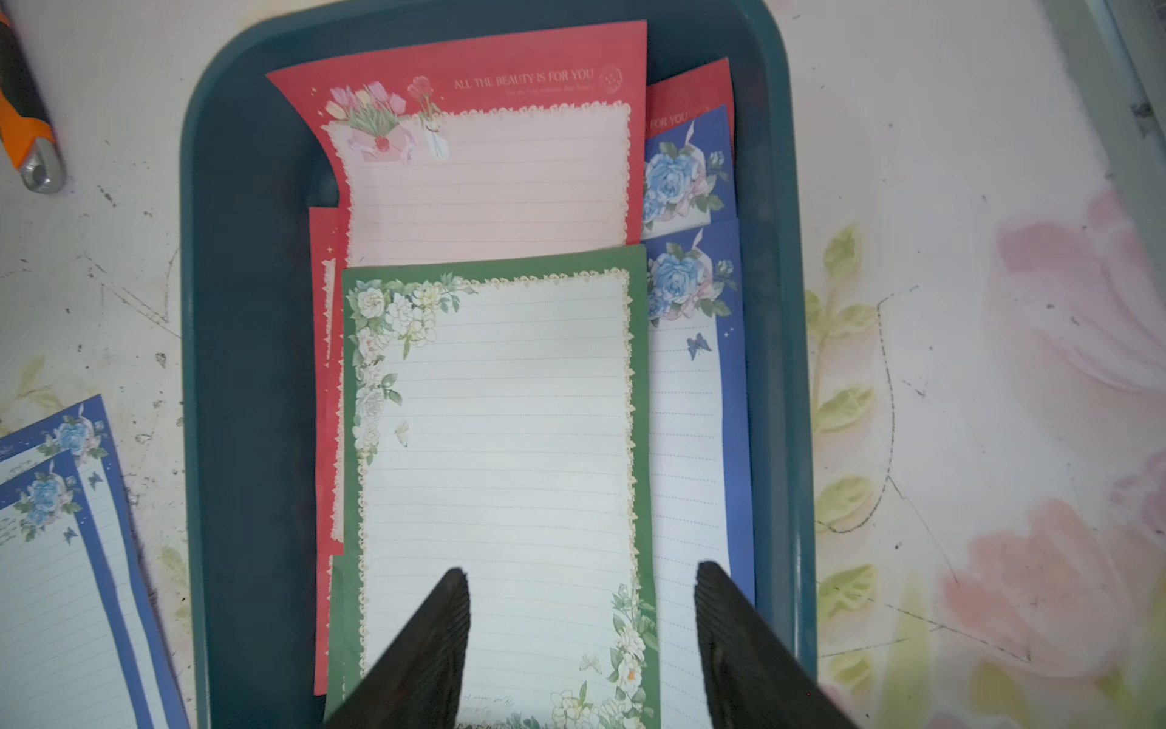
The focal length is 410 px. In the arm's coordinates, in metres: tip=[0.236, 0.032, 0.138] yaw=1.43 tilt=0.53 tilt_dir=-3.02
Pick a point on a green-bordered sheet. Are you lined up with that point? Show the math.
Green-bordered sheet: at (499, 441)
Where the gripper would land: (612, 479)
Gap right in the image ≈ -0.060 m
Gap up in the image ≈ 0.015 m
Image right, in the arm's axes = (cos(yaw), sin(yaw)) = (cos(1.43), sin(1.43)) = (0.140, 0.990)
Image up, in the arm's axes = (-sin(yaw), cos(yaw)) = (-0.990, 0.140)
Move = gap right * image right + gap up * image up = -0.060 * (0.140, 0.990) + 0.015 * (-0.990, 0.140) = (-0.023, -0.057) m
New position = tip + move = (0.236, 0.032) + (-0.023, -0.057) = (0.213, -0.025) m
Length of the move = sqrt((-0.023)^2 + (-0.057)^2) = 0.061 m
Lined up (within 0.02 m)? 0.061 >= 0.02, so no
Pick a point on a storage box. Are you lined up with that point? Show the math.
Storage box: at (252, 378)
Where the gripper would land: (612, 479)
Gap right in the image ≈ -0.172 m
Gap up in the image ≈ 0.044 m
Image right, in the arm's axes = (cos(yaw), sin(yaw)) = (cos(1.43), sin(1.43)) = (0.140, 0.990)
Image up, in the arm's axes = (-sin(yaw), cos(yaw)) = (-0.990, 0.140)
Move = gap right * image right + gap up * image up = -0.172 * (0.140, 0.990) + 0.044 * (-0.990, 0.140) = (-0.068, -0.164) m
New position = tip + move = (0.236, 0.032) + (-0.068, -0.164) = (0.168, -0.132) m
Length of the move = sqrt((-0.068)^2 + (-0.164)^2) = 0.178 m
Lined up (within 0.02 m)? 0.178 >= 0.02, so no
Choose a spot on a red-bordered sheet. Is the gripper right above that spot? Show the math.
Red-bordered sheet: at (492, 182)
Where the gripper would land: (612, 479)
Gap right in the image ≈ -0.062 m
Gap up in the image ≈ 0.140 m
Image right, in the arm's axes = (cos(yaw), sin(yaw)) = (cos(1.43), sin(1.43)) = (0.140, 0.990)
Image up, in the arm's axes = (-sin(yaw), cos(yaw)) = (-0.990, 0.140)
Move = gap right * image right + gap up * image up = -0.062 * (0.140, 0.990) + 0.140 * (-0.990, 0.140) = (-0.147, -0.042) m
New position = tip + move = (0.236, 0.032) + (-0.147, -0.042) = (0.089, -0.010) m
Length of the move = sqrt((-0.147)^2 + (-0.042)^2) = 0.153 m
Lined up (within 0.02 m)? 0.153 >= 0.02, so no
